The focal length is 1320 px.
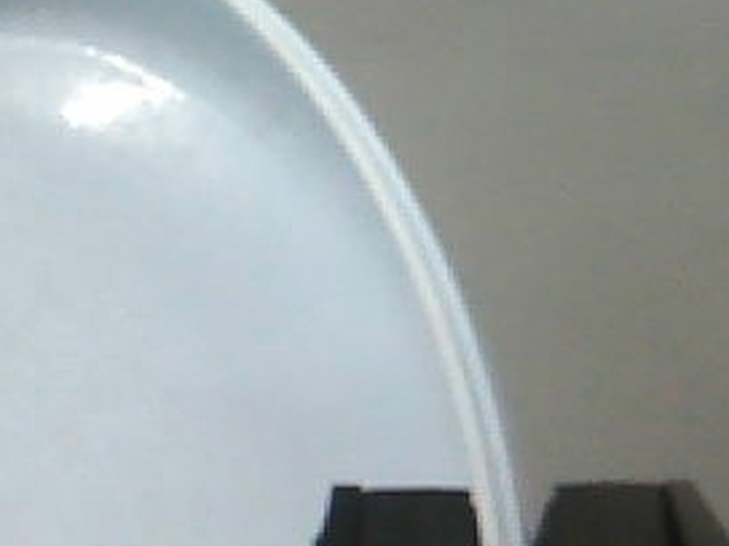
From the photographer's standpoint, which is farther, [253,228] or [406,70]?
[406,70]

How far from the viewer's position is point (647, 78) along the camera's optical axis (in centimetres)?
154.7

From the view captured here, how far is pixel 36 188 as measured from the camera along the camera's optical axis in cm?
16.0

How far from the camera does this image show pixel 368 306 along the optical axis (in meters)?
0.146

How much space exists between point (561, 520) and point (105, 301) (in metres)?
0.068

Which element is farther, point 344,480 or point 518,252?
point 518,252

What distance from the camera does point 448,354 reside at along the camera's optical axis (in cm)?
12.5

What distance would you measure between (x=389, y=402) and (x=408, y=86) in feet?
5.222

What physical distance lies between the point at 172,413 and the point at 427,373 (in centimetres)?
3.1

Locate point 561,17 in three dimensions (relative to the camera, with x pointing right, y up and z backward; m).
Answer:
(0.249, 0.326, -1.659)

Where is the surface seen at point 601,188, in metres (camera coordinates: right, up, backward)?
(0.258, 0.092, -1.428)

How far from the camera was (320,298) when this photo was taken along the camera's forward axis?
5.81 inches

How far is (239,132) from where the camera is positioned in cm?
15.3

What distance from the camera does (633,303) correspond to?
4.345ft

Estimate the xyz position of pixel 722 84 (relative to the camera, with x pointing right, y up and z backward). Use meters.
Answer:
(0.420, 0.223, -1.521)

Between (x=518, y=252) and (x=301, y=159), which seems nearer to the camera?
(x=301, y=159)

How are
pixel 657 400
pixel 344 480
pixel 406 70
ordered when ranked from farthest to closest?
pixel 406 70
pixel 657 400
pixel 344 480

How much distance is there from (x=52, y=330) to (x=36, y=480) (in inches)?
0.68

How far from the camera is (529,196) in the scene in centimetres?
146.3

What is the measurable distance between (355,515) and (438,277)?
0.029 meters

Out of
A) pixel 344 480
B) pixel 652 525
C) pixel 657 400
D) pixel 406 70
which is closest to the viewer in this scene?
pixel 652 525

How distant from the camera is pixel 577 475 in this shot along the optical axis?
1.584m

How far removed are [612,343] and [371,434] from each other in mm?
1182
